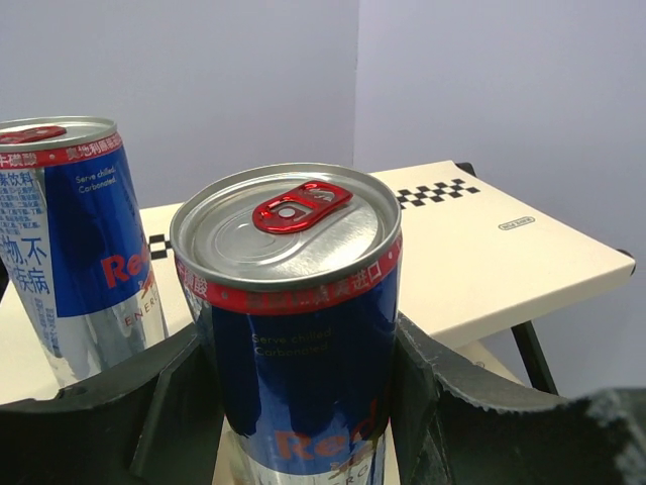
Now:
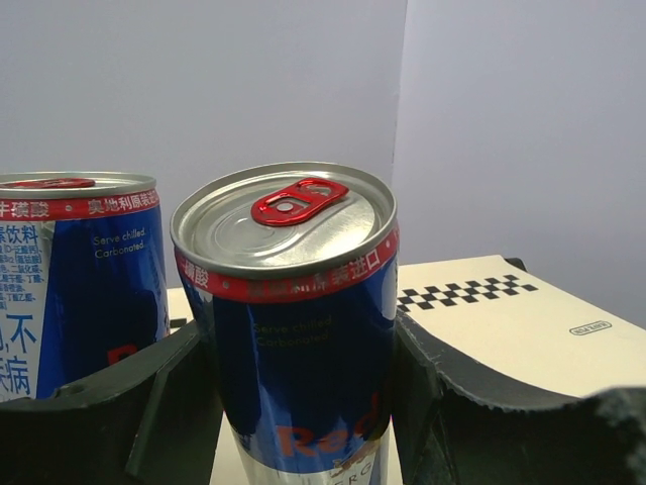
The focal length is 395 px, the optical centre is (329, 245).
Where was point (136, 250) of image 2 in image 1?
[110, 184]
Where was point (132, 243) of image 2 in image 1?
[106, 178]
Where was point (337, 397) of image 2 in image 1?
moved
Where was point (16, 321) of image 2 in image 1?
[29, 243]
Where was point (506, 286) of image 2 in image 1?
[452, 189]
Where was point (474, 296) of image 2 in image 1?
[422, 200]
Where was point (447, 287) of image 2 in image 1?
[399, 193]
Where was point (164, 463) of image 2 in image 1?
on the gripper
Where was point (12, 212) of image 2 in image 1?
[10, 162]
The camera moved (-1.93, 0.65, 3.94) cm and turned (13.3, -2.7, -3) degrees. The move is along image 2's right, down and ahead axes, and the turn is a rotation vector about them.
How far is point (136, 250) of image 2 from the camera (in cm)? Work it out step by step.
Same point in image 1: (110, 184)
Lens distortion: small
With the camera's turn undone = (110, 184) rotated by (-13.3, 2.7, 3) degrees = (137, 266)
Parallax in y = 266 − 250 = 16 px
Pixels from centre = 266 − 245 = 21 px
Depth = (focal length × move down − pixels from centre × move ahead) ÷ parallax = (395 × 0.65 − 21 × 3.94) ÷ 16 = (256.75 − 82.74) ÷ 16 = 174.01 ÷ 16 = 10.9 cm
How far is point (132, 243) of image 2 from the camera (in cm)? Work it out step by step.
Same point in image 1: (106, 178)
Lens distortion: small
With the camera's turn undone = (106, 178) rotated by (-13.3, 2.7, 3) degrees = (134, 260)
Parallax in y = 260 − 243 = 17 px
Pixels from centre = 260 − 245 = 15 px
Depth = (focal length × move down − pixels from centre × move ahead) ÷ parallax = (395 × 0.65 − 15 × 3.94) ÷ 17 = (256.75 − 59.1) ÷ 17 = 197.65 ÷ 17 = 11.6 cm
